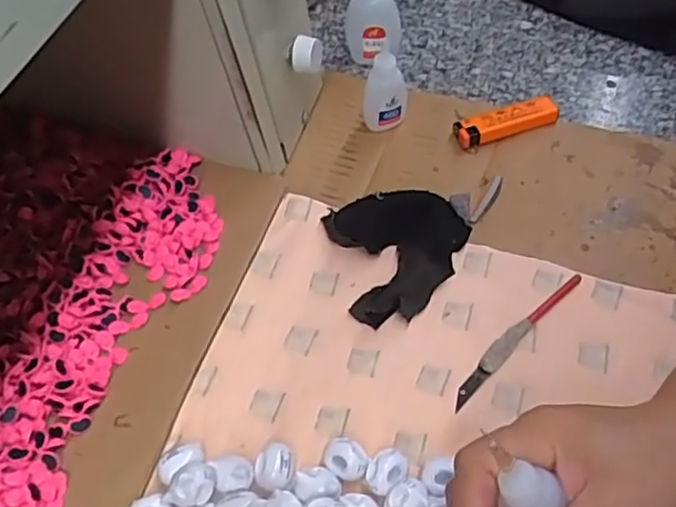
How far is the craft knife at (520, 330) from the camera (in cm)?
40.9
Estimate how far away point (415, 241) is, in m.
0.425
